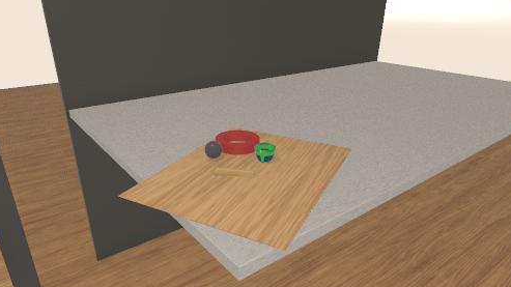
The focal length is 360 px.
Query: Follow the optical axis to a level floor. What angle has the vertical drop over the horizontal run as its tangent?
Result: approx. 22°
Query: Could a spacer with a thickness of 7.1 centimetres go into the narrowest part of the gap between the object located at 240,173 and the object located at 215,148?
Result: no
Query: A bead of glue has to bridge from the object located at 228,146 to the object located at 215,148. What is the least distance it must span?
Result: approx. 1.6 centimetres
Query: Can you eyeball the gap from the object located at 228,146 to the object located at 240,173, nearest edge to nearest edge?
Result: approx. 8.4 centimetres
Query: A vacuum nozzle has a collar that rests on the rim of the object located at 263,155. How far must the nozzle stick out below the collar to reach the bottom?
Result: approx. 2.9 centimetres
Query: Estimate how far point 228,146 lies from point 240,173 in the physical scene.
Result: approx. 12.0 centimetres
